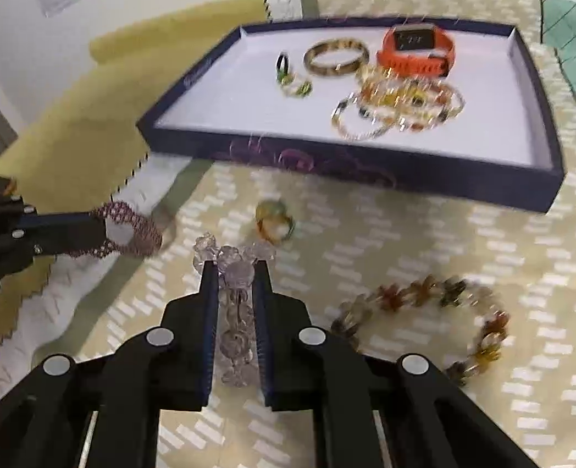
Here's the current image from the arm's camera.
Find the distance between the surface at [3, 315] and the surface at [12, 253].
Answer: 11.6 cm
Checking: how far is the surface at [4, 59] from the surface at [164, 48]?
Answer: 88.3 cm
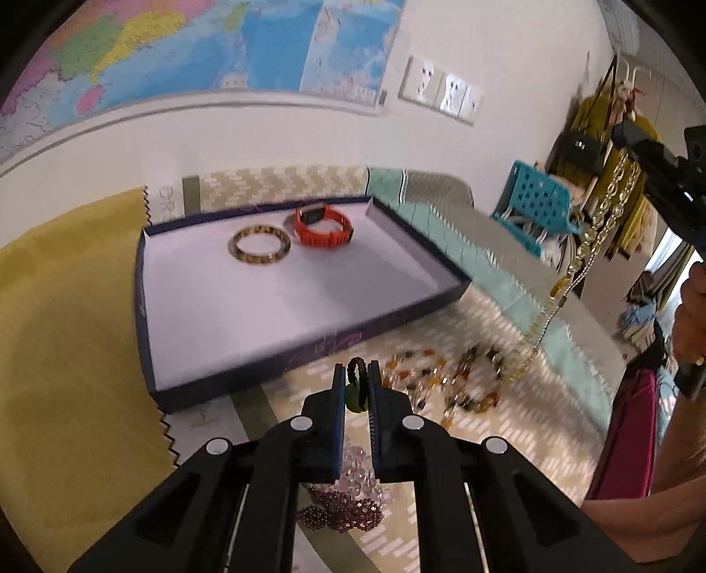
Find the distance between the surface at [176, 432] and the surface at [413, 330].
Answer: 20.6 cm
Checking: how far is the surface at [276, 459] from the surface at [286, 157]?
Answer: 38.4 cm
